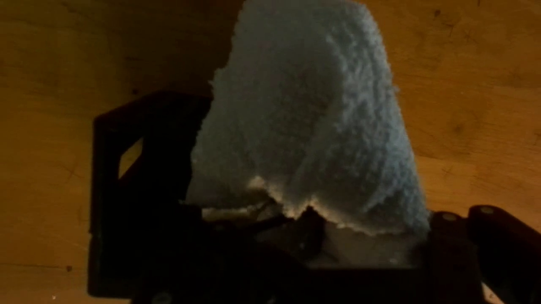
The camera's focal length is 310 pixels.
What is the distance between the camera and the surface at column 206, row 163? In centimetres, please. 12.2
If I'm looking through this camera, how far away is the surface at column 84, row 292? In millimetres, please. 287
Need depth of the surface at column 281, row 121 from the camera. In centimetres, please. 11.0
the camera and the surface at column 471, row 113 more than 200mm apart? Yes
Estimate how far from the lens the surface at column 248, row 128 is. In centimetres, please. 11.4
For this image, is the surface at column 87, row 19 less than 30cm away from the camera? Yes
